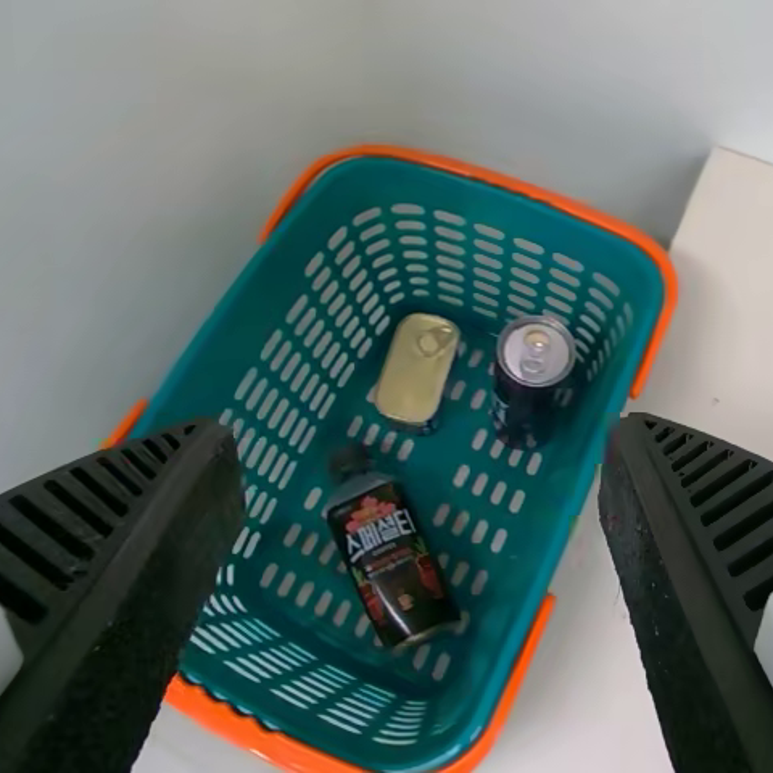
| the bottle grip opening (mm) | 60 |
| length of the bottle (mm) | 161 |
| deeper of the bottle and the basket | bottle |
